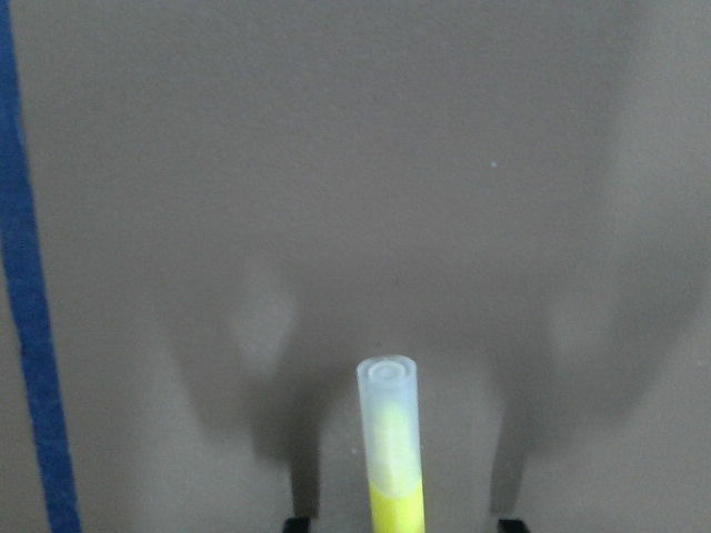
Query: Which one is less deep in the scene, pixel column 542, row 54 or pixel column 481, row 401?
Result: pixel column 542, row 54
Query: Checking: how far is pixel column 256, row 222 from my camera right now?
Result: 13.1 cm
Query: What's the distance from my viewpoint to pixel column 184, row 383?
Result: 14.6 cm
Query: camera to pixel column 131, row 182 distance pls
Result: 12.7 cm
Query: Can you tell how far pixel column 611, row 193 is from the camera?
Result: 13.0 cm
